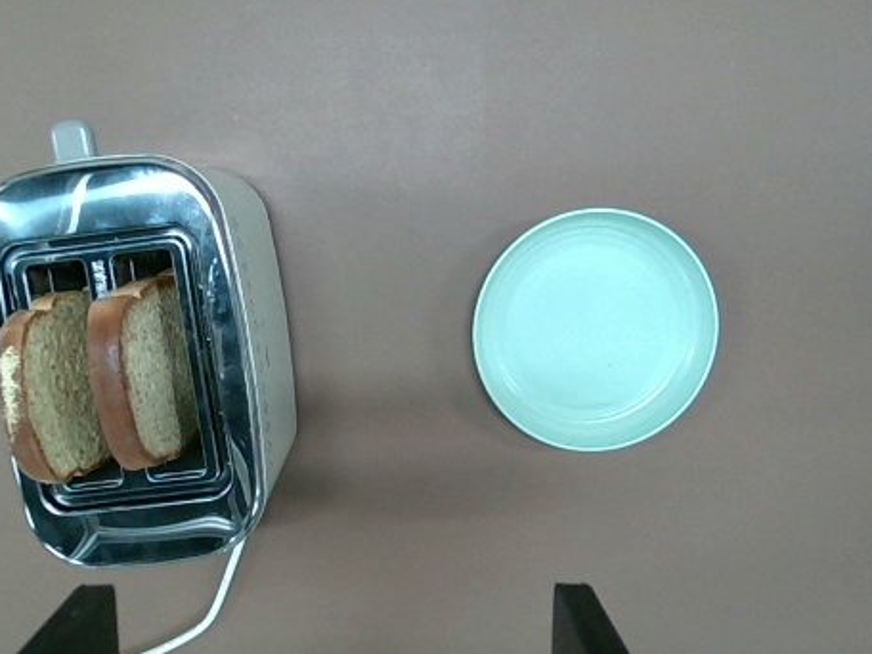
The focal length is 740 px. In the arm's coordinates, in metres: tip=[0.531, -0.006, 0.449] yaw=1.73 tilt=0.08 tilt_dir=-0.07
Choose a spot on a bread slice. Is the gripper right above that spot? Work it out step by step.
Bread slice: pixel (142, 383)
Where the gripper would land: (382, 303)
Gap right in the image ≈ -0.129 m
Gap up in the image ≈ -0.012 m
Image right, in the arm's axes = (cos(yaw), sin(yaw)) = (cos(1.73), sin(1.73)) = (-0.159, 0.987)
Image up, in the arm's axes = (-sin(yaw), cos(yaw)) = (-0.987, -0.159)
Move = gap right · image right + gap up · image up = -0.129 · (-0.159, 0.987) + (-0.012) · (-0.987, -0.159) = (0.032, -0.125) m
New position = tip + move = (0.531, -0.006) + (0.032, -0.125) = (0.563, -0.131) m
Length of the move = √(0.032² + (-0.125)²) = 0.129 m
Lined up (within 0.02 m)? 0.129 ≥ 0.02, so no
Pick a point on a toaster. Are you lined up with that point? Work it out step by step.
Toaster: pixel (92, 220)
Where the gripper would land: (382, 303)
Gap right in the image ≈ -0.162 m
Gap up in the image ≈ 0.079 m
Image right, in the arm's axes = (cos(yaw), sin(yaw)) = (cos(1.73), sin(1.73)) = (-0.159, 0.987)
Image up, in the arm's axes = (-sin(yaw), cos(yaw)) = (-0.987, -0.159)
Move = gap right · image right + gap up · image up = -0.162 · (-0.159, 0.987) + 0.079 · (-0.987, -0.159) = (-0.052, -0.172) m
New position = tip + move = (0.531, -0.006) + (-0.052, -0.172) = (0.479, -0.178) m
Length of the move = √((-0.052)² + (-0.172)²) = 0.180 m
Lined up (within 0.02 m)? 0.180 ≥ 0.02, so no
